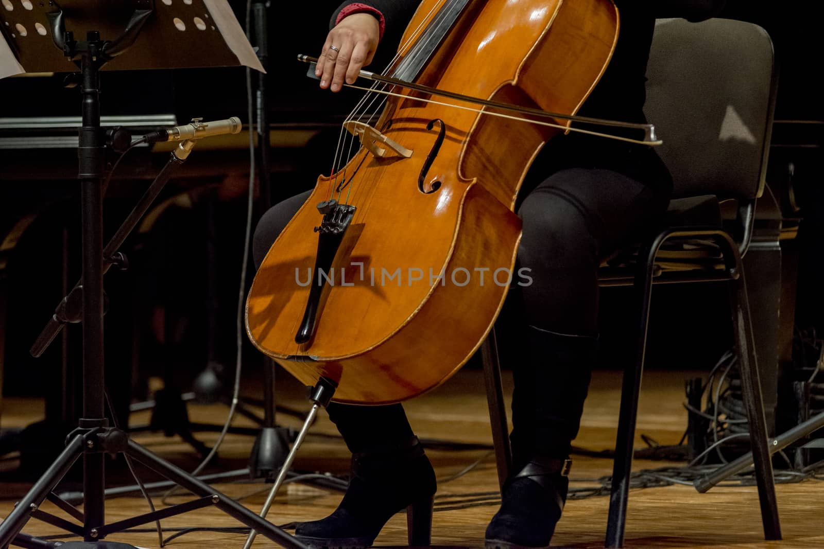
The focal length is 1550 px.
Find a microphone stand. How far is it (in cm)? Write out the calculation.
Position in the image: (109, 252)
Edge pixels: (35, 356), (192, 141)
Size in pixels = sqrt((192 - 35)^2 + (356 - 141)^2) = 266 px
Actual size ≈ 41.4 cm
Depth = focal length * actual size / size in pixels = 1550 * 41.4 / 266 = 241.2 cm
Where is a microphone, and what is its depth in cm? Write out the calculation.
Position in the image: (196, 130)
Edge pixels: (144, 137), (241, 123)
Size in pixels = sqrt((241 - 144)^2 + (137 - 123)^2) = 98 px
Actual size ≈ 14.9 cm
Depth = focal length * actual size / size in pixels = 1550 * 14.9 / 98 = 235.7 cm
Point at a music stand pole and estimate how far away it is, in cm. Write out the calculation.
Position in the image: (90, 269)
Edge pixels: (86, 536), (90, 34)
Size in pixels = sqrt((90 - 86)^2 + (536 - 34)^2) = 502 px
Actual size ≈ 74.5 cm
Depth = focal length * actual size / size in pixels = 1550 * 74.5 / 502 = 230.0 cm
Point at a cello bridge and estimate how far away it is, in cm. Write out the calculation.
Position in the image: (375, 139)
Edge pixels: (344, 123), (409, 156)
Size in pixels = sqrt((409 - 344)^2 + (156 - 123)^2) = 73 px
Actual size ≈ 11.3 cm
Depth = focal length * actual size / size in pixels = 1550 * 11.3 / 73 = 239.9 cm
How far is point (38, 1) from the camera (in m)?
2.303
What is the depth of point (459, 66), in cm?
248.4
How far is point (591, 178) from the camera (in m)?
2.494
